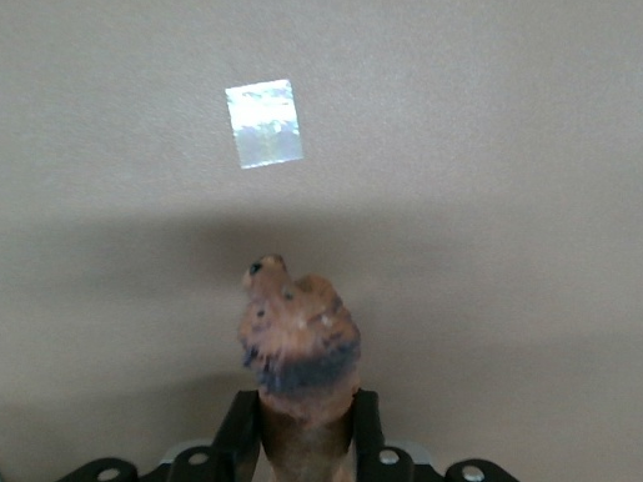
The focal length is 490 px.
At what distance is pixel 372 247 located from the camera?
7.53 inches

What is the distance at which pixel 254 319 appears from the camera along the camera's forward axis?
131 millimetres

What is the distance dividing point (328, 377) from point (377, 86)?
4.36 inches

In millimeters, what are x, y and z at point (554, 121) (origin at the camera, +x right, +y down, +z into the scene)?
(94, -48, 191)

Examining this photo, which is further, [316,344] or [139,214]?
[139,214]

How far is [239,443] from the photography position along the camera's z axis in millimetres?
131

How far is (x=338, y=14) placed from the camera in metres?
0.178

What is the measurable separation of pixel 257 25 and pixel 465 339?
0.147 meters

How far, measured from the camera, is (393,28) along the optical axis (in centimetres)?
18.1

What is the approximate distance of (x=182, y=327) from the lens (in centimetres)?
18.8

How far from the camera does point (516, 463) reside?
0.210 m

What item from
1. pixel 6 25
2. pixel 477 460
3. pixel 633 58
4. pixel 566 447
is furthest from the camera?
pixel 566 447

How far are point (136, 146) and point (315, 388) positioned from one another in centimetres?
11.0

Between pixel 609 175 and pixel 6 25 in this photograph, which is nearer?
pixel 6 25

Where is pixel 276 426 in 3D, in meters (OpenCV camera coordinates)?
(-0.013, 0.054, 0.142)

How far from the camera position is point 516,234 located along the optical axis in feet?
0.643

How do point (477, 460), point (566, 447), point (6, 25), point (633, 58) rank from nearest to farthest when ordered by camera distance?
point (477, 460), point (6, 25), point (633, 58), point (566, 447)

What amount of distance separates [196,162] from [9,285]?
3.24 inches

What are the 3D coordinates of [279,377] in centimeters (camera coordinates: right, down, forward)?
(-1.1, 3.6, 12.7)

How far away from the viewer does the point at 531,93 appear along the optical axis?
0.620 feet

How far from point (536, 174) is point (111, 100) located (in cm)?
16.5

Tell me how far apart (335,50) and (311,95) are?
19 mm

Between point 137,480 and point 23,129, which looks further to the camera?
point 23,129
